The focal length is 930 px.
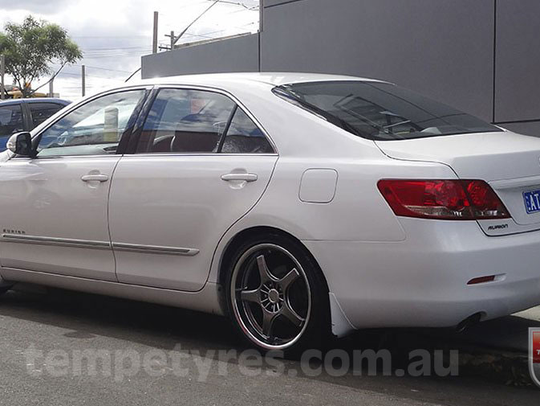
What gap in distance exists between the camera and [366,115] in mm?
4977

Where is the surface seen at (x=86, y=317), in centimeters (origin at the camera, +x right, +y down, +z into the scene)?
(-121, 75, 612)

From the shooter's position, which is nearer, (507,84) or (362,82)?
(362,82)

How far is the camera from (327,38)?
956cm

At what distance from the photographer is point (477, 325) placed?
5420mm

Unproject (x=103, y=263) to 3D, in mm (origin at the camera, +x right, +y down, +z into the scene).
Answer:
(-1003, 363, 5626)

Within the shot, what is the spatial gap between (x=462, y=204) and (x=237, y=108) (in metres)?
1.51

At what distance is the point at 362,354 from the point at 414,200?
1119 millimetres

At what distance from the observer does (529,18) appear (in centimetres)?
764

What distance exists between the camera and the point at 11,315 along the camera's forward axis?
6.14m

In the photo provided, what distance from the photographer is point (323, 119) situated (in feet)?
16.0

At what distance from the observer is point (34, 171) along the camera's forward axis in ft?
19.7

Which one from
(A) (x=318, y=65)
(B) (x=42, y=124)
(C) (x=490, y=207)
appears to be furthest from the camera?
(A) (x=318, y=65)

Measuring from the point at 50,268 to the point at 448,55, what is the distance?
421 centimetres

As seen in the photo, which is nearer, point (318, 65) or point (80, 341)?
point (80, 341)

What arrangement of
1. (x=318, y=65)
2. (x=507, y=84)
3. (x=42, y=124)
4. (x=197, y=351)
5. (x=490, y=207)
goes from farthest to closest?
(x=318, y=65) > (x=507, y=84) > (x=42, y=124) > (x=197, y=351) > (x=490, y=207)

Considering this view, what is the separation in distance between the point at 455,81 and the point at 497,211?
4088 millimetres

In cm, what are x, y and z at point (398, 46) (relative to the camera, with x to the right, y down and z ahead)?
(121, -148, 881)

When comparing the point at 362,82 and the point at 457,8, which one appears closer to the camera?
the point at 362,82

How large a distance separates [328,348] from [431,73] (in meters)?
4.10

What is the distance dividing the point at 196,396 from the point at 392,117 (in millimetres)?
1831

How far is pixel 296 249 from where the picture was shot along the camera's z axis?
4.71 meters

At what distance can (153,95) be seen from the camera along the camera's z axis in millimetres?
5666
